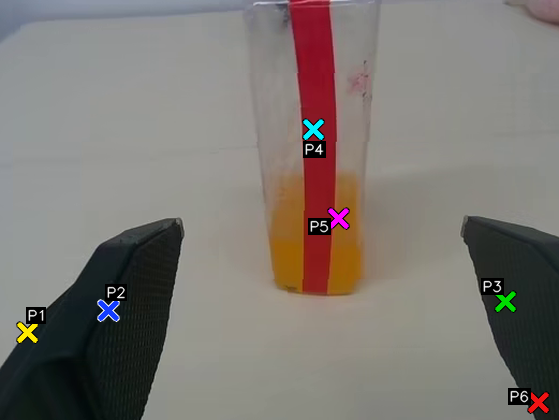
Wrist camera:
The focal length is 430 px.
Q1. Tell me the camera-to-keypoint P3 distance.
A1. 8.4cm.

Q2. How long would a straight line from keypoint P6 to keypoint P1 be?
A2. 8.5cm.

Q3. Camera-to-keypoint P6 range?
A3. 7.4cm.

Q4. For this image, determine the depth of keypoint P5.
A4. 17.2cm.

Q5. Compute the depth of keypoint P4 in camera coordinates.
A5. 14.9cm.

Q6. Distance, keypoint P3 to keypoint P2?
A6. 7.4cm.

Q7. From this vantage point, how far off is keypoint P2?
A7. 6.5cm.

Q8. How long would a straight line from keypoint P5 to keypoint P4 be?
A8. 4.1cm.

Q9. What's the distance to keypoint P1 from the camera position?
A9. 6.3cm.

